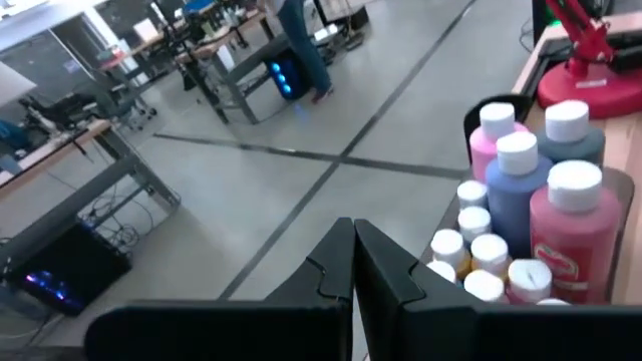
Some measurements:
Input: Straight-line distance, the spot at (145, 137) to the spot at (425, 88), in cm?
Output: 419.5 cm
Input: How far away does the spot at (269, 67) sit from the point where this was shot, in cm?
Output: 341.2 cm
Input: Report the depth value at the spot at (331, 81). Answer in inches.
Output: 137.2 in
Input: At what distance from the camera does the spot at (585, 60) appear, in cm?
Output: 47.0 cm
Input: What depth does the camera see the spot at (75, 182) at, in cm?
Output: 270.4 cm
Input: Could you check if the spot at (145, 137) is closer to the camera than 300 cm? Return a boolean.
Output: false
